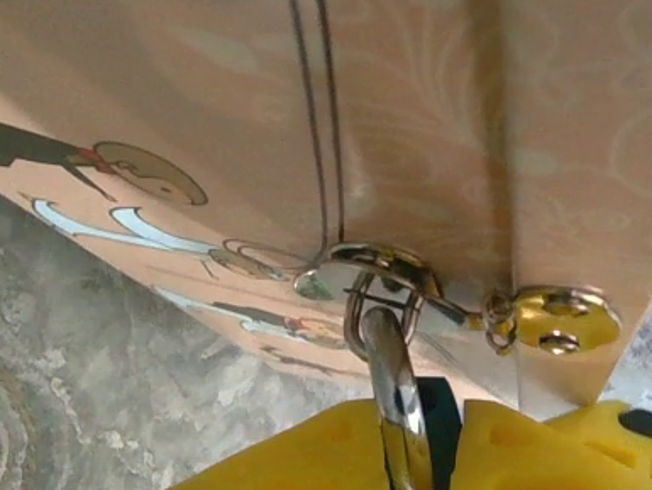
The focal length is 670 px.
**What's the distance to point <33, 321> from the camera position?**
13.0 cm

**So which is further, point <143, 460> or point <510, 455>?**
Point <143, 460>

**Need to know if point <480, 251> is further from the camera than point <87, 328>.**
No

**At what distance from the camera does point <93, 426> appear?**
15.4 cm

**Quick one: depth of point <149, 326>?**
16.4 cm

